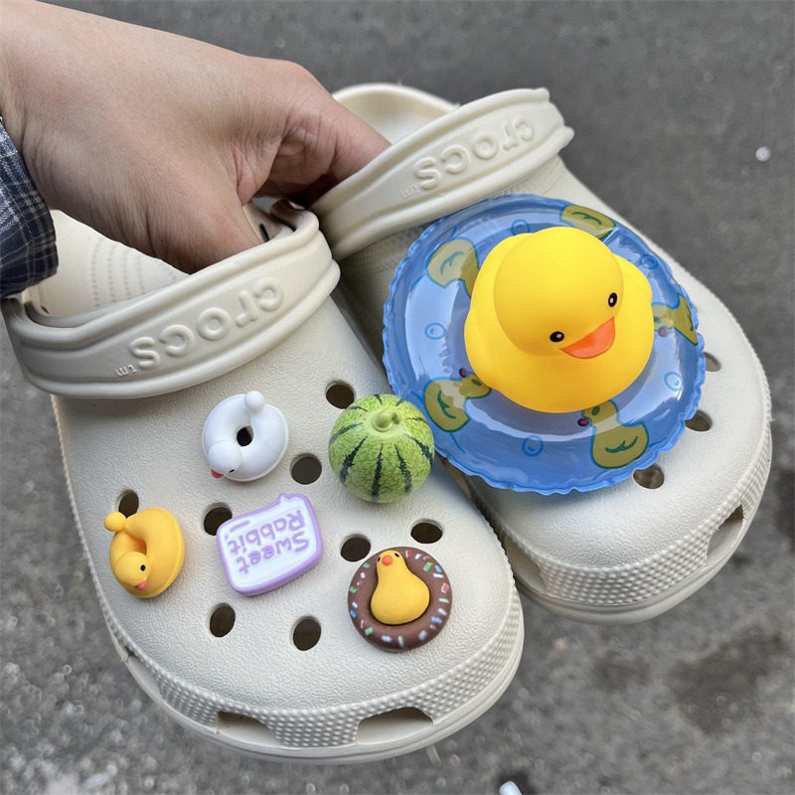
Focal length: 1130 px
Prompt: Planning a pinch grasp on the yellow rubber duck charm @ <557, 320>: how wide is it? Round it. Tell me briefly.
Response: Approximately 6 centimeters.

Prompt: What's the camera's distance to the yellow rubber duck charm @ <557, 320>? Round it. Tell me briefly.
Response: About 33 centimeters.

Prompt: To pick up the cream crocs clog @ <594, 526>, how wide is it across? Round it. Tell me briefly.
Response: About 9 centimeters, judging by the image.

